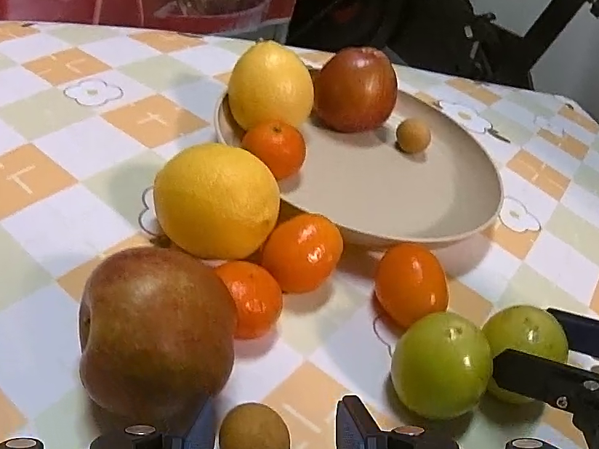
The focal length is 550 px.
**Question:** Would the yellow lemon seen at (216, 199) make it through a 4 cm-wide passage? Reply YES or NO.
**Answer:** NO.

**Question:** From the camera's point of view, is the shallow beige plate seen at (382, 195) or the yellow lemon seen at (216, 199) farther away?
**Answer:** The shallow beige plate.

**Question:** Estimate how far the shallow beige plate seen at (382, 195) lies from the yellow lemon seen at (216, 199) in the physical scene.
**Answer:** Roughly 14.0 cm.

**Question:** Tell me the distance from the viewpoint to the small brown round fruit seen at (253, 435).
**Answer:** Roughly 19.2 cm.

